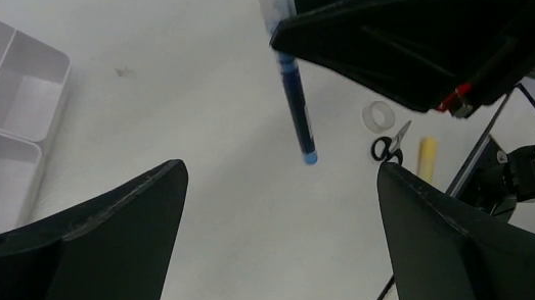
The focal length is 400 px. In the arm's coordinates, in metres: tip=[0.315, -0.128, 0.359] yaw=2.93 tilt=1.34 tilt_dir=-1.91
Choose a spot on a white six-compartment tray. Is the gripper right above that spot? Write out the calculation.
White six-compartment tray: pixel (19, 71)
Going straight down, the gripper lands at: (139, 254)
Error right in the image ≈ -0.151 m
Error up in the image ≈ 0.171 m
Image right, in the arm's axes = (cos(yaw), sin(yaw)) = (cos(2.93), sin(2.93)) = (-0.978, 0.210)
Image up, in the arm's axes = (-sin(yaw), cos(yaw)) = (-0.210, -0.978)
Move = error right × image right + error up × image up = -0.151 × (-0.978, 0.210) + 0.171 × (-0.210, -0.978) = (0.112, -0.199) m
New position = tip + move = (0.315, -0.128) + (0.112, -0.199) = (0.427, -0.327) m
Length of the move = √(0.112² + (-0.199)²) = 0.228 m
Lined up (within 0.02 m)? 0.228 ≥ 0.02, so no
